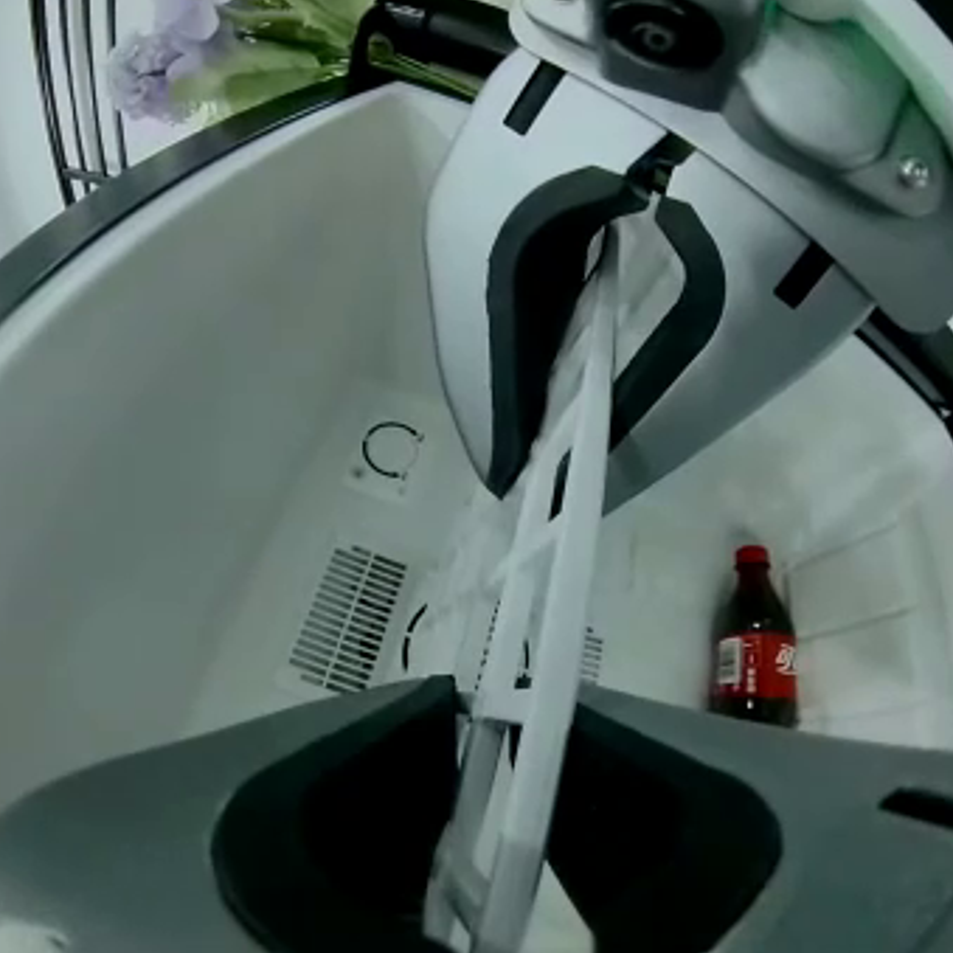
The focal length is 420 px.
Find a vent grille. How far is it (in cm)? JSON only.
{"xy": [335, 650], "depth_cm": 23.3}
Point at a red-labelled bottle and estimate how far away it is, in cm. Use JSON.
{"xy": [754, 642], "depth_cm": 27.1}
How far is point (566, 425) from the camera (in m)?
0.11
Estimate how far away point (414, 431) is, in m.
0.32
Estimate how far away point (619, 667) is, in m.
0.28
